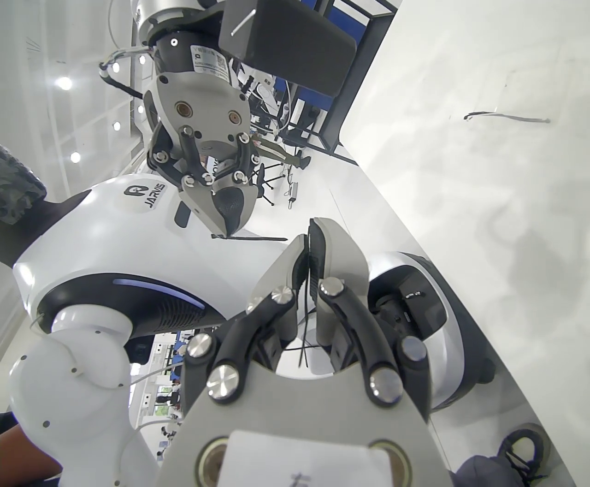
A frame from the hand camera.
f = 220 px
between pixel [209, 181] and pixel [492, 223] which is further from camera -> pixel [492, 223]
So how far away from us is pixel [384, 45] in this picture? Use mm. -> 637
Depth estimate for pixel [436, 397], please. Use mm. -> 617
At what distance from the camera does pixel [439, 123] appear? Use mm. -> 407
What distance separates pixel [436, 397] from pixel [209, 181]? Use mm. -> 818
